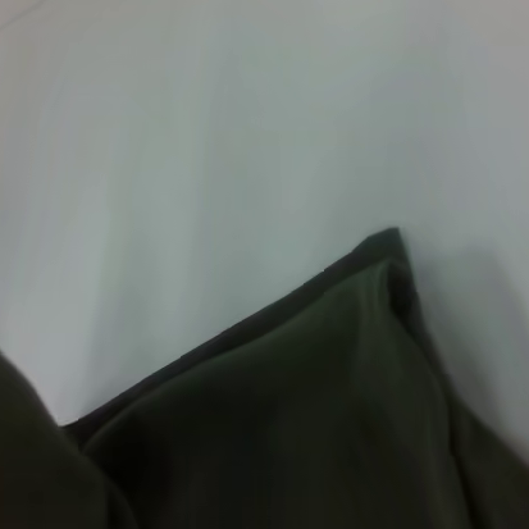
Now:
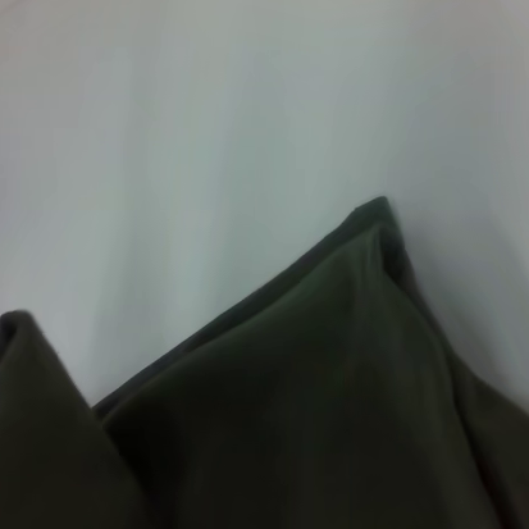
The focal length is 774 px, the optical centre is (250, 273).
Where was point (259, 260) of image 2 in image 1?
[268, 281]
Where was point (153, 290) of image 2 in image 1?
[162, 303]
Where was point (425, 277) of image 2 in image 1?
[431, 309]
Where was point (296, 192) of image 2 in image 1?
[308, 216]
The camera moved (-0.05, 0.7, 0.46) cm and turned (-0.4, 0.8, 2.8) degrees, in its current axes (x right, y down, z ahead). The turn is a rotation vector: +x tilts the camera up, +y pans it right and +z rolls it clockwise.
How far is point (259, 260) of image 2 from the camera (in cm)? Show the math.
In image 1: (268, 281)
Lens distortion: small
Without the rotation = (268, 281) rotated by (0.4, -0.8, -2.8) degrees = (257, 275)
Parallax in y = 275 - 260 = 15 px
Pixels from centre = 275 - 273 = 2 px
Depth = (focal length * move down - pixels from centre * move ahead) / parallax = (774 * 0.7 - 2 * 0.46) / 15 = (541.8 - 0.92) / 15 = 540.88 / 15 = 36.1 cm
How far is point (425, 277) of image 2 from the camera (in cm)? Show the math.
In image 1: (431, 309)
Lens distortion: small
Without the rotation = (431, 309) rotated by (0.4, -0.8, -2.8) degrees = (421, 295)
Parallax in y = 295 - 277 = 18 px
Pixels from centre = 295 - 273 = 22 px
Depth = (focal length * move down - pixels from centre * move ahead) / parallax = (774 * 0.7 - 22 * 0.46) / 18 = (541.8 - 10.12) / 18 = 531.68 / 18 = 29.5 cm
